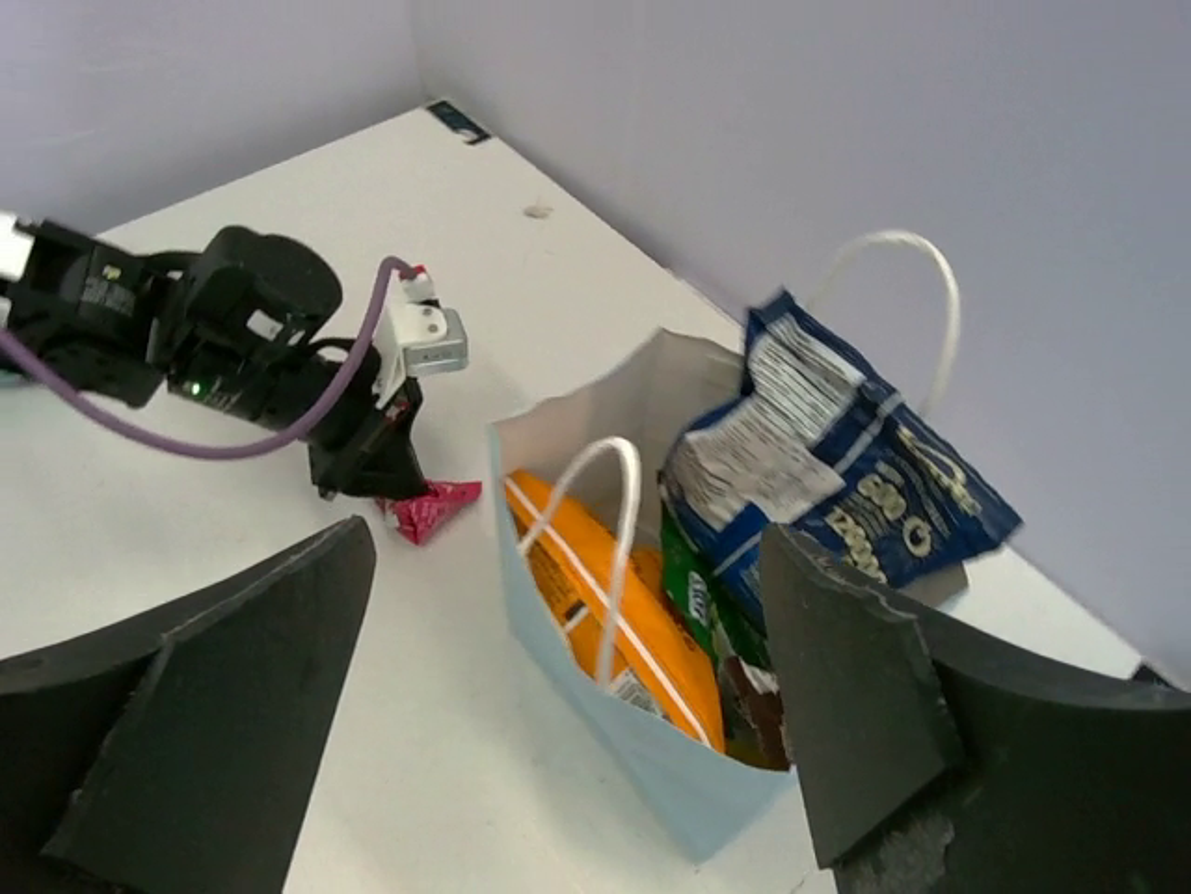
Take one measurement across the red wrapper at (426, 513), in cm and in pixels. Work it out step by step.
Physical span ~ 7.4 cm
Opposite edges: (394, 524), (478, 496)
Span in pixels = sqrt((478 - 394)**2 + (524 - 496)**2) = 89 px
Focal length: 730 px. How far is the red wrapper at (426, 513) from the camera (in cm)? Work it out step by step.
Distance from the camera = focal length * physical span / span in pixels = 730 * 7.4 / 89 = 60.7 cm
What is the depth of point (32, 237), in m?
0.377
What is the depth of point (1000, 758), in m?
0.064
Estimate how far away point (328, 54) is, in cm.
87.9
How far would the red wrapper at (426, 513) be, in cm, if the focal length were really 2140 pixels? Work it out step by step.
Distance from the camera = focal length * physical span / span in pixels = 2140 * 7.4 / 89 = 177.9 cm
